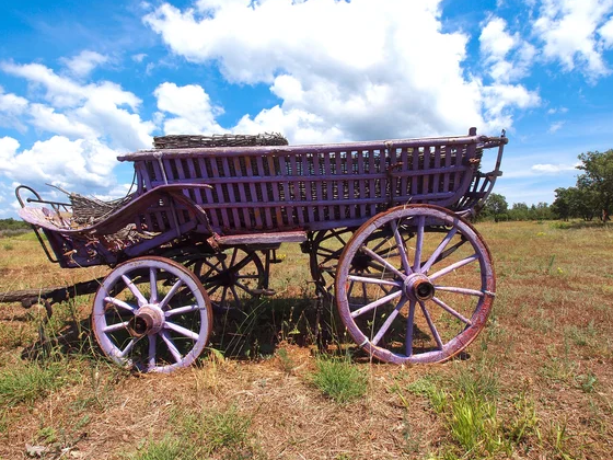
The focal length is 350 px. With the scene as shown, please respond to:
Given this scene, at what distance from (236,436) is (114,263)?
231cm

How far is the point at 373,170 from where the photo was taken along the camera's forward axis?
3.36 m

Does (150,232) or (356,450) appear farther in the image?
(150,232)

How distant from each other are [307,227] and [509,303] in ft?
12.0

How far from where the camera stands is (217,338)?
4.25m

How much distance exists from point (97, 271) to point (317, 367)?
889cm

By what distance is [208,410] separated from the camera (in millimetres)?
2624

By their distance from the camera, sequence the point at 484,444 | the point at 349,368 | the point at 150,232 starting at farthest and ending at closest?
the point at 150,232 > the point at 349,368 > the point at 484,444

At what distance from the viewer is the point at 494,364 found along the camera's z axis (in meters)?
3.19

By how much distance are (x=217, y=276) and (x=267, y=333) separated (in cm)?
98

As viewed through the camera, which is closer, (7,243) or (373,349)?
(373,349)

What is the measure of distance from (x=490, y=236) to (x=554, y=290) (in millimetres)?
13152

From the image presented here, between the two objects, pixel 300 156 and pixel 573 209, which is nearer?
pixel 300 156

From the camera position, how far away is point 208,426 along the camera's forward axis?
7.94ft

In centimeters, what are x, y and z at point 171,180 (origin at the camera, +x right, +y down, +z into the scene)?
(-128, -48, 330)

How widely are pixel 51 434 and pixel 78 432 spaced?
170mm

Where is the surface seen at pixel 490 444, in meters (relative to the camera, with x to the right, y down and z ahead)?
(1.14, 1.32, 2.16)

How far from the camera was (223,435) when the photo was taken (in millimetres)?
2347

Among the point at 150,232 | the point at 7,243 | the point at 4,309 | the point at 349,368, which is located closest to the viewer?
the point at 349,368

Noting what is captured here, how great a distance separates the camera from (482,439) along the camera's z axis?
7.24 ft

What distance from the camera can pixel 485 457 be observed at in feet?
6.95

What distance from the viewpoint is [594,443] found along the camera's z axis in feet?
7.20

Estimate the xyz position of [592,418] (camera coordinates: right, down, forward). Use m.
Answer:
(1.99, 1.31, 2.41)
